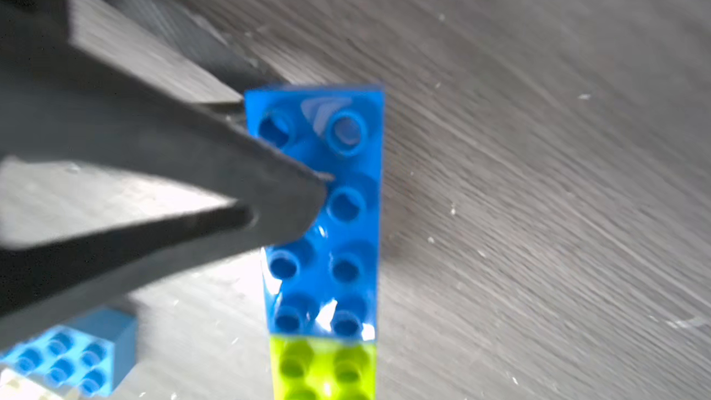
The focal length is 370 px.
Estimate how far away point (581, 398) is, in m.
0.17
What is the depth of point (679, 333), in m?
0.15
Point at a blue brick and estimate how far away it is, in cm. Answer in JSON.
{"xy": [340, 308], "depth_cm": 9.8}
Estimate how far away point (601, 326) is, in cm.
15.8
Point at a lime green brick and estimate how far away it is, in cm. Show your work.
Pixel: (321, 368)
Edge pixels: (273, 383), (375, 387)
Size in pixels = √((375 − 273)² + (387 − 383)²) = 102 px
Physical size ≈ 3.0 cm
Depth = focal length × physical size ÷ size in pixels = 370 × 3.0 ÷ 102 = 10.9 cm
